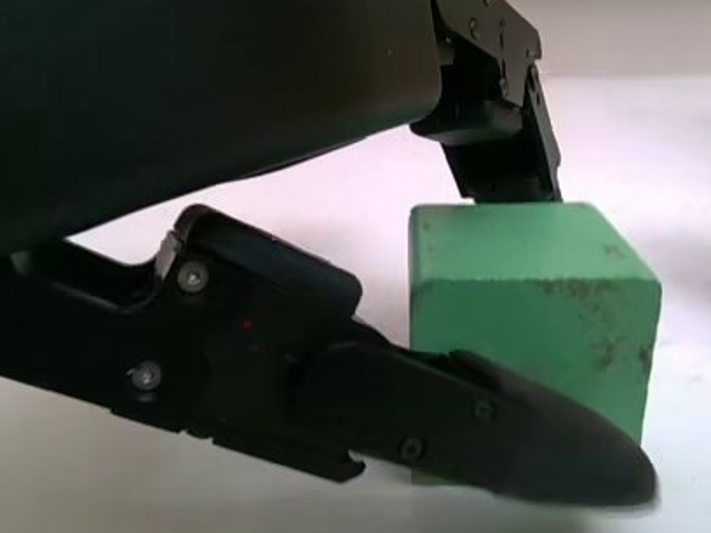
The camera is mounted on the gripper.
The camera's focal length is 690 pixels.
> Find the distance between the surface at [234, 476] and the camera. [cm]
Roughly 15.6cm from the viewpoint.
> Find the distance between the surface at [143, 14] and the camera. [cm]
Roughly 5.5cm from the viewpoint.
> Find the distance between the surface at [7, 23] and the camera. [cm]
Roughly 5.0cm from the viewpoint.
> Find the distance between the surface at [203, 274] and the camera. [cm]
Roughly 8.2cm from the viewpoint.
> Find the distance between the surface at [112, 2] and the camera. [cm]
Roughly 5.4cm from the viewpoint.
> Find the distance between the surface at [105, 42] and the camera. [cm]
Roughly 5.4cm from the viewpoint.
